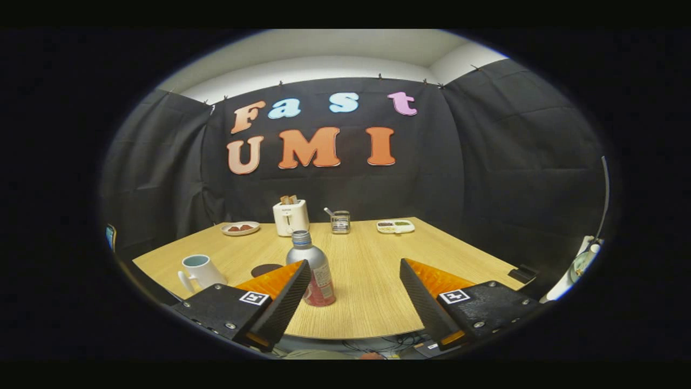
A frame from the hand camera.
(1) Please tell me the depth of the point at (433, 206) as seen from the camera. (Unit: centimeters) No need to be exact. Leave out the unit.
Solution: 96
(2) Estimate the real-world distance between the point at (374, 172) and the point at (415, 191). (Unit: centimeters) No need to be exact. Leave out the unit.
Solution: 27
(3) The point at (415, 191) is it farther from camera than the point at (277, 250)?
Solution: Yes
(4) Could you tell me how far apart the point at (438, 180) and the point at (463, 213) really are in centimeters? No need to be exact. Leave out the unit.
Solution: 33
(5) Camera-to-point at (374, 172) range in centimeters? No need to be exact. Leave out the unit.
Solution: 95
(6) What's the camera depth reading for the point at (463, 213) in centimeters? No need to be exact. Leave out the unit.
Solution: 97
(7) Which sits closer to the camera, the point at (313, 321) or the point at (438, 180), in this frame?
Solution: point at (313, 321)
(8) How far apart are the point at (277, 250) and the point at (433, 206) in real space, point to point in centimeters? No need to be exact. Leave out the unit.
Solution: 88
